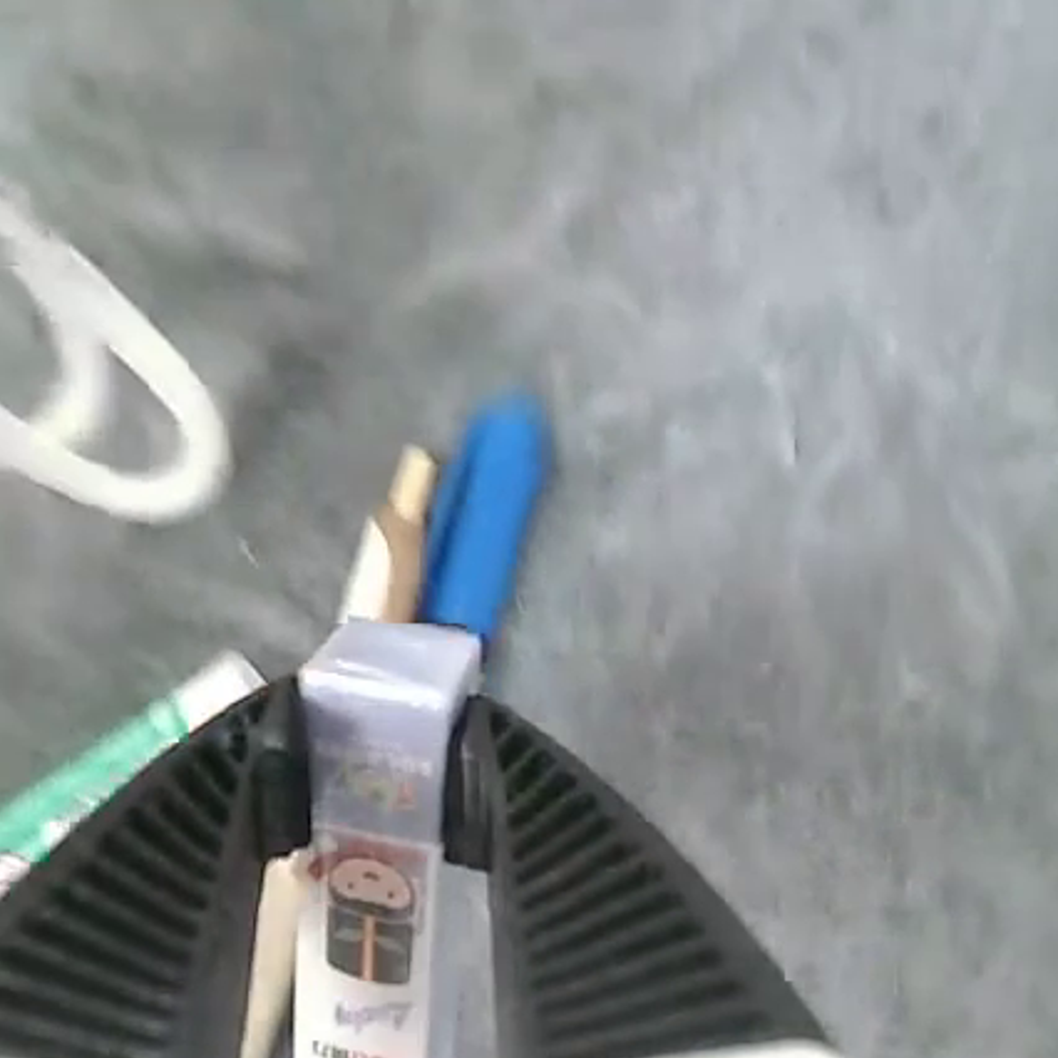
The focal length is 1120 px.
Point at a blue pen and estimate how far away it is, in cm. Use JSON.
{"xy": [483, 515], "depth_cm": 20.4}
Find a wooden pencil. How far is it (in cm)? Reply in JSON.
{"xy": [398, 502], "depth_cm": 20.7}
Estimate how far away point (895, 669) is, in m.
0.207
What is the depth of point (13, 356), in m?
0.213
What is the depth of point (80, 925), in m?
0.090
